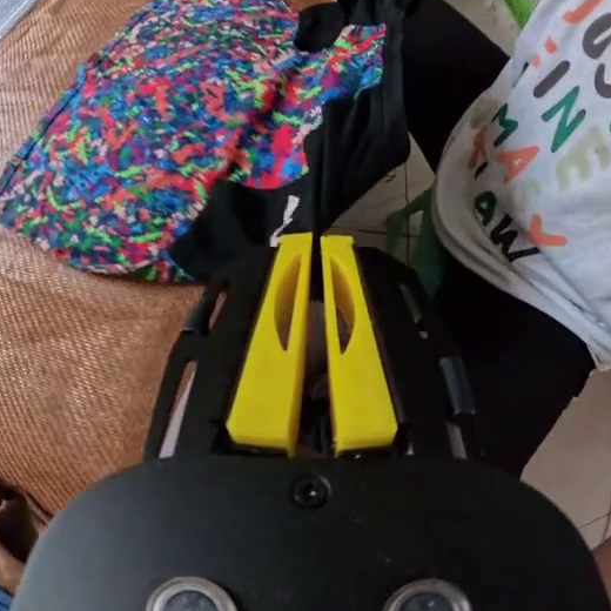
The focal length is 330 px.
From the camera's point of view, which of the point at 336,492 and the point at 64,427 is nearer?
the point at 336,492

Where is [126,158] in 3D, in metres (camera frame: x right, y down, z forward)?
(-0.295, -0.225, 0.452)

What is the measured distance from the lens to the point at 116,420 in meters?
0.391

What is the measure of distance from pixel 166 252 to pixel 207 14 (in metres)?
0.561

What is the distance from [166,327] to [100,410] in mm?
151

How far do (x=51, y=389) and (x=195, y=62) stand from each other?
61.0 cm

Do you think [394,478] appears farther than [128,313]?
No

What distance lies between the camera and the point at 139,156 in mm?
452

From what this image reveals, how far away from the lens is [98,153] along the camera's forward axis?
17.81 inches

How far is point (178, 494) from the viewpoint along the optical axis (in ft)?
0.176

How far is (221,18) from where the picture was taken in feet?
1.684

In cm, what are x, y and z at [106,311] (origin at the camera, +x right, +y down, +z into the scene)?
(-27.8, 1.9, 41.9)

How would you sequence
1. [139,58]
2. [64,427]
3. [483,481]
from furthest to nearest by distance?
[139,58]
[64,427]
[483,481]

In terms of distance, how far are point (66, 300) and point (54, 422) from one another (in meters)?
0.179

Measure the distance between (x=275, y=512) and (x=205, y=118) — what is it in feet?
1.829

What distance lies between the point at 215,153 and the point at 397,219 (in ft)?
3.127

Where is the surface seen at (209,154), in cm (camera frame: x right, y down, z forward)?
(-14.9, -22.5, 45.4)

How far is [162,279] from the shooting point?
430 millimetres

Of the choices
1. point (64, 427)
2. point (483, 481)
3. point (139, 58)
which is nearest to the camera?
point (483, 481)

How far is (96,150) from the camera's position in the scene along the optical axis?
1.485 feet

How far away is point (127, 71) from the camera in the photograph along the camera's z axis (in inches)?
19.09

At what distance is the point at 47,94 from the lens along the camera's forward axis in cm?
47.8

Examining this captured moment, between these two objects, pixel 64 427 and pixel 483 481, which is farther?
pixel 64 427
